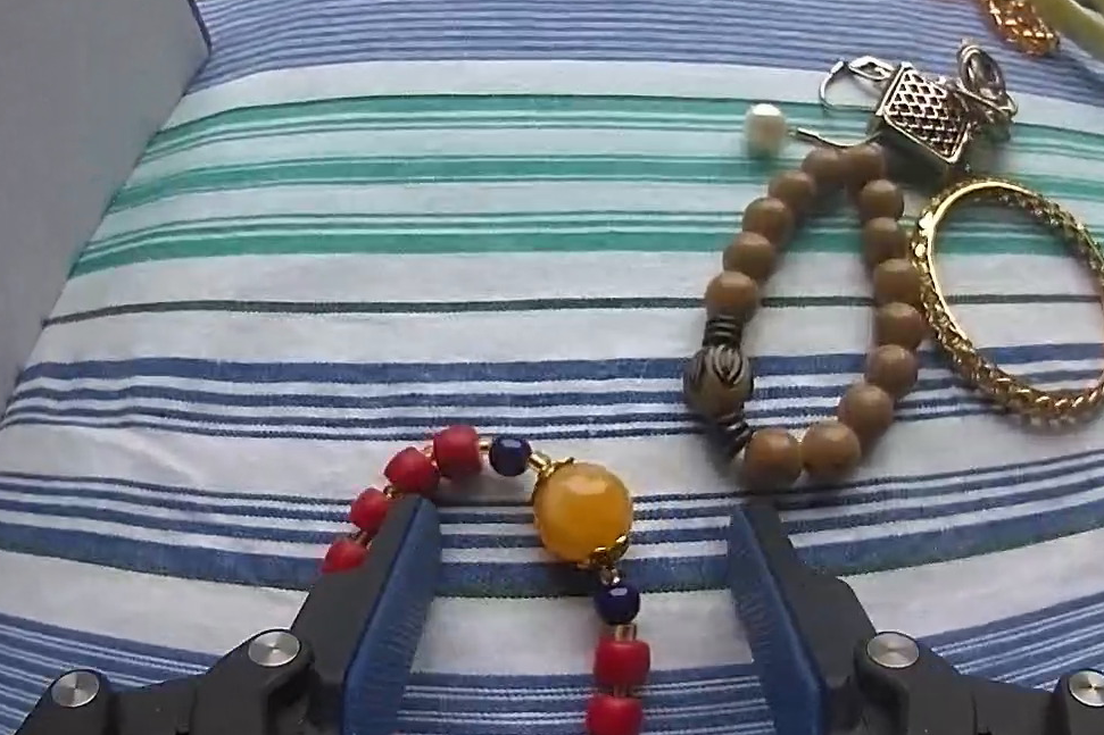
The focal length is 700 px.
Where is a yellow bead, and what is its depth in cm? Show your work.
Location: (584, 504)
Opposite edges: (546, 546), (617, 476)
Apparent size = sqrt((617 - 546)^2 + (546 - 476)^2) = 100 px
Actual size ≈ 1.7 cm
Depth = focal length * actual size / apparent size = 700 * 1.7 / 100 = 11.9 cm
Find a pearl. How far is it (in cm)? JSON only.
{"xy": [768, 130], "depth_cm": 16.0}
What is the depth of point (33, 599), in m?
0.11
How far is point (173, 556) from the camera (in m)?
0.12
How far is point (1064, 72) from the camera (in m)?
0.19
